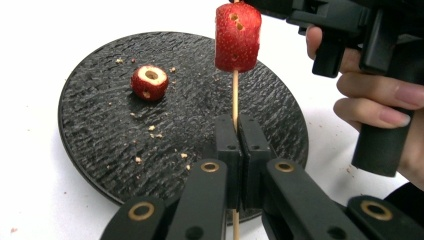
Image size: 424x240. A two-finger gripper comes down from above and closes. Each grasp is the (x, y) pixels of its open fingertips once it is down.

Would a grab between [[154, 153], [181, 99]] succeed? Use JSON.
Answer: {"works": false, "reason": "misses"}

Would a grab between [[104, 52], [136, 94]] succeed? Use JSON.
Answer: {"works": false, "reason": "slips"}

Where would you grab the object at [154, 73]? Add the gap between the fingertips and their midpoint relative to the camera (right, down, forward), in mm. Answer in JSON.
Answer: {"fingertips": [[117, 77], [178, 92]], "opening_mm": 53, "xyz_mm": [-56, -31, 192]}

